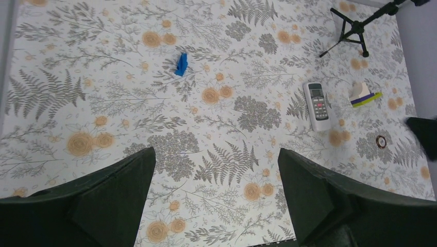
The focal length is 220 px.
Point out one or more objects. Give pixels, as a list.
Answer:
- small dark ring [381, 140]

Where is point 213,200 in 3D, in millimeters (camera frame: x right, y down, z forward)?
(-13, 159, 469)

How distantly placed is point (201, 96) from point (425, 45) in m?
0.800

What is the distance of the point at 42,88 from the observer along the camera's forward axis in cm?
40.7

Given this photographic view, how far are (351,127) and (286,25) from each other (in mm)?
346

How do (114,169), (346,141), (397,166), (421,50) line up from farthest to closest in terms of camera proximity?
(421,50) → (397,166) → (346,141) → (114,169)

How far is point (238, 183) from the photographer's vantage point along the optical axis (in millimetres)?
493

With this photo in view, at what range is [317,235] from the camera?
9.1cm

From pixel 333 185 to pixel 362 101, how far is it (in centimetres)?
66.0

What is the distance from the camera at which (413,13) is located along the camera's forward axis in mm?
773

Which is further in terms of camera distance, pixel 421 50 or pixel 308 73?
pixel 421 50

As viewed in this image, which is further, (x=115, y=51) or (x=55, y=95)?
(x=115, y=51)

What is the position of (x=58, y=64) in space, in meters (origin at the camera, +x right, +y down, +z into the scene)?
(-0.311, -0.119, 0.423)

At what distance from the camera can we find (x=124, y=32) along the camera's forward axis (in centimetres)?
47.5

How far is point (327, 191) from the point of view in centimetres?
8.3

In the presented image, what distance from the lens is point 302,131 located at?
57.5 cm

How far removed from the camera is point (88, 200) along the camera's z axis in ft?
0.247

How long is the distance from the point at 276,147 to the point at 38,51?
1.758ft
